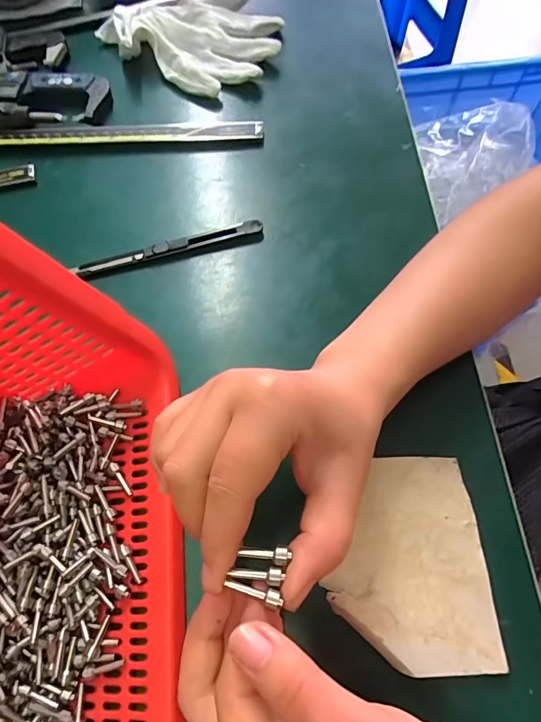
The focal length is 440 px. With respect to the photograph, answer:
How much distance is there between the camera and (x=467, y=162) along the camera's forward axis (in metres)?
0.692

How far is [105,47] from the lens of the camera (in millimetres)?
409

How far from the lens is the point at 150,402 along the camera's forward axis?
265 millimetres

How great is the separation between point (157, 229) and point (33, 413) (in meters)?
0.164

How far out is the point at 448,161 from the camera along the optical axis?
2.292 feet

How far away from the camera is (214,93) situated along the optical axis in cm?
38.3

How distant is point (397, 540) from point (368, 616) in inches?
1.69

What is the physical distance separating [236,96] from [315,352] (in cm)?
23.7

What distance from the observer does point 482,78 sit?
730mm

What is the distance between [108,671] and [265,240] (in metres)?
0.289

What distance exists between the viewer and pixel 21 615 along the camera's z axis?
0.668ft

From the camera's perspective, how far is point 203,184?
1.165ft

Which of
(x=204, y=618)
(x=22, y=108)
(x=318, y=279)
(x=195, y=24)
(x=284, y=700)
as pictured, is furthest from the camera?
(x=195, y=24)

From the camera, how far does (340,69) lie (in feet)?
1.301

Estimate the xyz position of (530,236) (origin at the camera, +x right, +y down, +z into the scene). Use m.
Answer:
(0.141, -0.066, 0.266)

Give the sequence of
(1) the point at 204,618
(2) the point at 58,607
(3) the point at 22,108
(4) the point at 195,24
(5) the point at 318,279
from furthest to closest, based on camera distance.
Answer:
(4) the point at 195,24 → (3) the point at 22,108 → (5) the point at 318,279 → (2) the point at 58,607 → (1) the point at 204,618

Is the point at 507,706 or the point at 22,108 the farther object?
the point at 22,108

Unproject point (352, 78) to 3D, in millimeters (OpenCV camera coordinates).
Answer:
(63, -223, 393)

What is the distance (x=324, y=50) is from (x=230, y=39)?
79mm

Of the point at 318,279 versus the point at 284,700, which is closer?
the point at 284,700

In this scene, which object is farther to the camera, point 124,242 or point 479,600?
point 124,242

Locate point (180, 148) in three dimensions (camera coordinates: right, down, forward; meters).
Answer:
(-0.073, -0.165, 0.366)

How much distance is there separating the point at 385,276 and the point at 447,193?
456 mm
